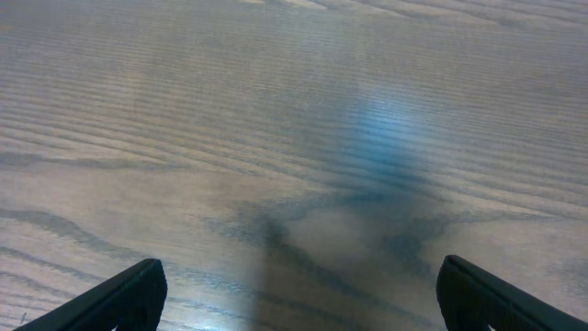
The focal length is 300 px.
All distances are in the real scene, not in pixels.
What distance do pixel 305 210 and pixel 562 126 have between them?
20.6cm

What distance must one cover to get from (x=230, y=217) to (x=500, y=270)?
0.571ft

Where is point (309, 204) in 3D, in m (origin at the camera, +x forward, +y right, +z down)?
(0.203, 0.008, 0.026)

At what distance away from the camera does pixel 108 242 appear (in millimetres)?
195

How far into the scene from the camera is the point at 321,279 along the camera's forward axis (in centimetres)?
18.3

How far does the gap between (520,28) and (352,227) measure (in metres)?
0.25

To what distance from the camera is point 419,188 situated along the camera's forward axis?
0.21m

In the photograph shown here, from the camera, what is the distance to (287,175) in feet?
0.70

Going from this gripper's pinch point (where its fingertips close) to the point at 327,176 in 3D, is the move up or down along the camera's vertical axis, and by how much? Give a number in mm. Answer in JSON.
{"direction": "up", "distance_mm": 27}

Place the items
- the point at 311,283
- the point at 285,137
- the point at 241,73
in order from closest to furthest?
the point at 311,283
the point at 285,137
the point at 241,73

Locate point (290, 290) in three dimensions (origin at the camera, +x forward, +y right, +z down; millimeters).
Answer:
(181, -4, 75)

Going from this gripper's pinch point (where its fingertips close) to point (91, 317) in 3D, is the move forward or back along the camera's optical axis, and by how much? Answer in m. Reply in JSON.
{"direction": "back", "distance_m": 0.030}

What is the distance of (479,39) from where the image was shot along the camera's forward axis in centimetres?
26.4

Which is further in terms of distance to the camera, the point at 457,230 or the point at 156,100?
the point at 156,100

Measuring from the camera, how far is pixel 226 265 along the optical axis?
0.615 feet

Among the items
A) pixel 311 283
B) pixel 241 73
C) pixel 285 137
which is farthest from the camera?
pixel 241 73

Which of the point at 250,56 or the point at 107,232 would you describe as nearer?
the point at 107,232

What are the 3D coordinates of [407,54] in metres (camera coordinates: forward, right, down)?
(0.258, 0.096, -0.097)

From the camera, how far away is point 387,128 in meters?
0.23

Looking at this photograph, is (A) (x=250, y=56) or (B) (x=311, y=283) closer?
(B) (x=311, y=283)

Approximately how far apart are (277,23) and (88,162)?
0.647 ft

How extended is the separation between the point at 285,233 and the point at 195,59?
0.17 metres

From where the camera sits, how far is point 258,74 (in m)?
0.25

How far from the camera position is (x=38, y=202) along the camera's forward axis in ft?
0.68

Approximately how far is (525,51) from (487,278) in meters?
0.27

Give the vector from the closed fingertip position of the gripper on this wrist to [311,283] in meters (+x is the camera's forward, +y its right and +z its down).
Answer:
(0.087, 0.010, 0.038)

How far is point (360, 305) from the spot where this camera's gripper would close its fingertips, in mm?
103
